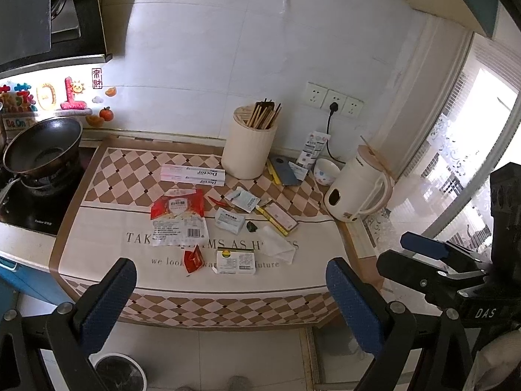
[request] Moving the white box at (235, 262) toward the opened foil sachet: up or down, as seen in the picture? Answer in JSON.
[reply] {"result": "up"}
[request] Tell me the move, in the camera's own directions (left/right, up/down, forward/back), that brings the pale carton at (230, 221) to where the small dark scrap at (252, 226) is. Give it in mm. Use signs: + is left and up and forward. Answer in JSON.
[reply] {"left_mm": -62, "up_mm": -15, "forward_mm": -6}
